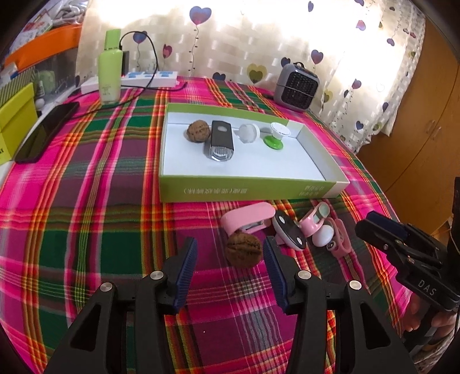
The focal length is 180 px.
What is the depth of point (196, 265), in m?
0.13
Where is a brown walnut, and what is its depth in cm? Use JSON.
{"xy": [198, 131], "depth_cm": 20.3}
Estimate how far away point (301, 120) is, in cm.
40.6
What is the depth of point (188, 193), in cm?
15.2
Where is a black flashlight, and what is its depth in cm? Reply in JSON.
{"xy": [220, 141], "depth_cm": 20.0}
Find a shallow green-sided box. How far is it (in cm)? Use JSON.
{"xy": [247, 189], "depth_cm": 16.6}
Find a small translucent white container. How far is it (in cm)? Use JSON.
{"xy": [249, 133], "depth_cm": 23.7}
